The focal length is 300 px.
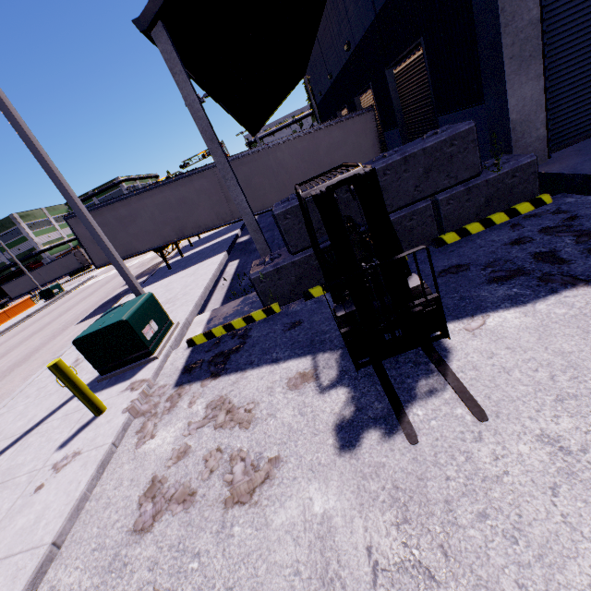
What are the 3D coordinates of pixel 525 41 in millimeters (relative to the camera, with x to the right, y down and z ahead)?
(4212, -4651, 5402)

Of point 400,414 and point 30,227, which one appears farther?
point 30,227

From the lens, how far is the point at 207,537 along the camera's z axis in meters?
2.70

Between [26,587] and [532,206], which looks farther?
[532,206]

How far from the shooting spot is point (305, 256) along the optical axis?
6043 millimetres

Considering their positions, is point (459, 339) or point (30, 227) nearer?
point (459, 339)

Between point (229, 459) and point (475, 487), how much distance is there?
2.43 meters

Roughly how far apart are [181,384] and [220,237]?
46.6 feet

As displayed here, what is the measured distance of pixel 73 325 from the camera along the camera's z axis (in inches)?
571

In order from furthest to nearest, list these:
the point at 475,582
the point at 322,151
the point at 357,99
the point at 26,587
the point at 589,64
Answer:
the point at 357,99, the point at 322,151, the point at 589,64, the point at 26,587, the point at 475,582

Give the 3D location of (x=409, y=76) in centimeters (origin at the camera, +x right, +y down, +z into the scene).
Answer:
(373, -717, 966)

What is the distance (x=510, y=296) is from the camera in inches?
149

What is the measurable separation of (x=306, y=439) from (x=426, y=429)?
48.1 inches

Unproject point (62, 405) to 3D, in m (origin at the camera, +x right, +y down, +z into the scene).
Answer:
(-4.85, 2.29, 6.14)

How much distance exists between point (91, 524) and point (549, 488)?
4471 millimetres

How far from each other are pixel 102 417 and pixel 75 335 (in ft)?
31.2

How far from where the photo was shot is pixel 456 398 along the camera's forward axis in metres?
2.89

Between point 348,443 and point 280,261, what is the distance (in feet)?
13.0

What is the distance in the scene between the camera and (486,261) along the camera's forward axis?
469cm

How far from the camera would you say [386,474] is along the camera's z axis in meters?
2.54

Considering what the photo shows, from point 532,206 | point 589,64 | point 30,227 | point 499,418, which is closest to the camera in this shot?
point 499,418

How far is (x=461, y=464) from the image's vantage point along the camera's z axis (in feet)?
7.79

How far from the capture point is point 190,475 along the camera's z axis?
340cm
